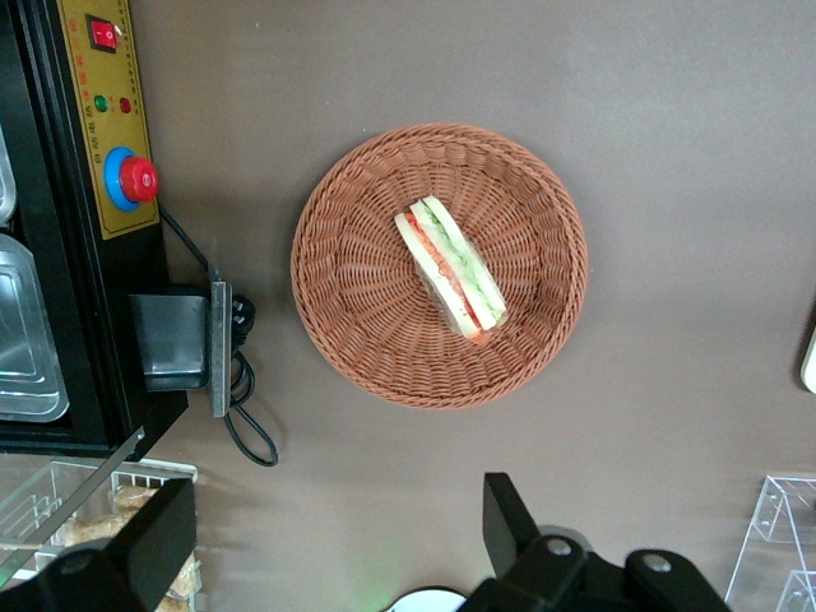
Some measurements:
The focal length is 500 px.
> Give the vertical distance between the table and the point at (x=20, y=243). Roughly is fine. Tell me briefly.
It's 13 centimetres up.
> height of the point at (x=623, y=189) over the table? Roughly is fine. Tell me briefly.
Its height is 0 centimetres.
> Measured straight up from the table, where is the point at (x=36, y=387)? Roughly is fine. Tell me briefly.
It's 13 centimetres up.
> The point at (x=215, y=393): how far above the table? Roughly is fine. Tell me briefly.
It's 8 centimetres up.
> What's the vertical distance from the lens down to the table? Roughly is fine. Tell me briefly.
The camera is at 52 centimetres.
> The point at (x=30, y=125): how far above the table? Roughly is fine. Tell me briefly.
Its height is 14 centimetres.
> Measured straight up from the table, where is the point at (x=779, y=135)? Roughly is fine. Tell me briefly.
It's 0 centimetres up.
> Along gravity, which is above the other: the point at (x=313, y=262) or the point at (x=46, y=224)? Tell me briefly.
The point at (x=46, y=224) is higher.
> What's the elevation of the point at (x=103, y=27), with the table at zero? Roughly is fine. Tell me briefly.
Its height is 6 centimetres.
